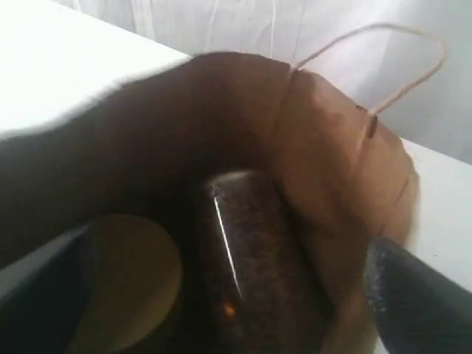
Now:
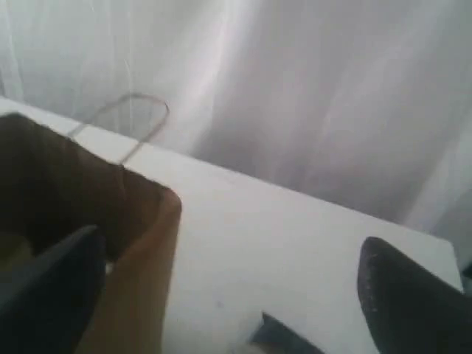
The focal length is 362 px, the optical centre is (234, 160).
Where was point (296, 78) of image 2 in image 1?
out of view
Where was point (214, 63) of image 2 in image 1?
out of view
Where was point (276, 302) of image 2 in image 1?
out of view
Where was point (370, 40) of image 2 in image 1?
out of view
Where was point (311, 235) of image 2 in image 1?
out of view
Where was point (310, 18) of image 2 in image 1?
out of view
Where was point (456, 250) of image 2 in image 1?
out of view
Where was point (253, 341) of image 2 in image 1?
out of view
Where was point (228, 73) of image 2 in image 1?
out of view
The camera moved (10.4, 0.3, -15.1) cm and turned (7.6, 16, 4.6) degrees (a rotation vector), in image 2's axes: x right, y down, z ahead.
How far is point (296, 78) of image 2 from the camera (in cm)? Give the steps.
Match in image 1: out of view, so can't triangulate
Depth by eye ≈ 66.8 cm
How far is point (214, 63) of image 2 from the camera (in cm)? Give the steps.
Match in image 1: out of view, so can't triangulate
Depth by eye ≈ 69.6 cm
